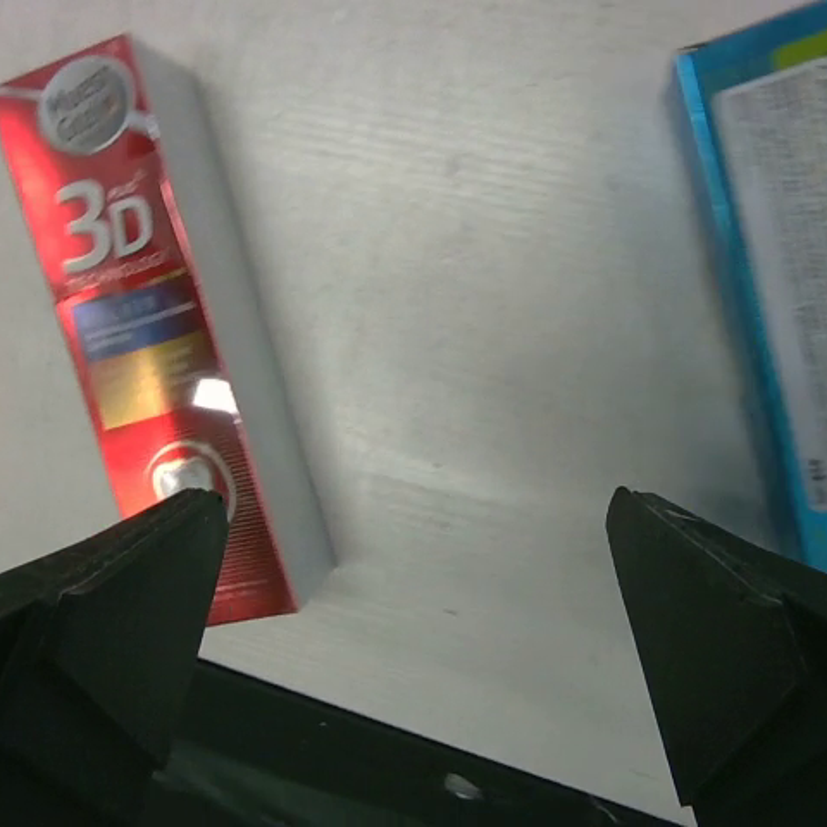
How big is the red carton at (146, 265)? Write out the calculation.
Physical size ≈ 19.2 cm
Endpoints: (79, 53), (259, 615)
Size in pixels = sqrt((259 - 79)^2 + (615 - 53)^2) = 590 px
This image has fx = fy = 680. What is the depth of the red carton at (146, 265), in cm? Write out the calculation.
Depth = focal length * physical size / size in pixels = 680 * 19.2 / 590 = 22.1 cm
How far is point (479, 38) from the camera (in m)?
0.225
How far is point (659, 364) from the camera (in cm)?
23.0
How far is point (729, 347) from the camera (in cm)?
22.5
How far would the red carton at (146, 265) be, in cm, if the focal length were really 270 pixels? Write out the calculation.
Depth = focal length * physical size / size in pixels = 270 * 19.2 / 590 = 8.8 cm
